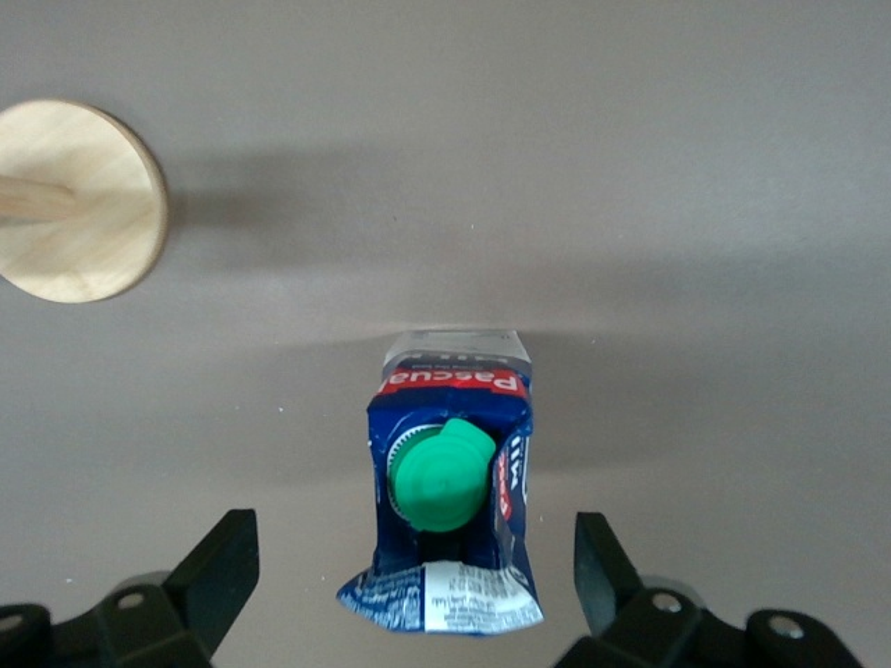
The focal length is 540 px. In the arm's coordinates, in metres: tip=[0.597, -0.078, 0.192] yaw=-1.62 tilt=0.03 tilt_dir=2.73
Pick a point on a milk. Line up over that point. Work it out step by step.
Milk: pixel (448, 487)
Where the gripper would land: (417, 533)
Offset right in the picture: about 0.010 m
Offset up in the picture: about 0.017 m
Picture right, in the arm's axes = (cos(yaw), sin(yaw)) = (cos(-1.62), sin(-1.62)) = (-0.049, -0.999)
Picture up, in the arm's axes = (-sin(yaw), cos(yaw)) = (0.999, -0.049)
Move = offset right * picture right + offset up * picture up = 0.010 * (-0.049, -0.999) + 0.017 * (0.999, -0.049) = (0.016, -0.011) m
Target = tip + move = (0.597, -0.078) + (0.016, -0.011) = (0.613, -0.089) m
Distance to move = sqrt(0.016^2 + (-0.011)^2) = 0.019 m
Lined up already (within 0.02 m)? 0.019 < 0.02, so yes
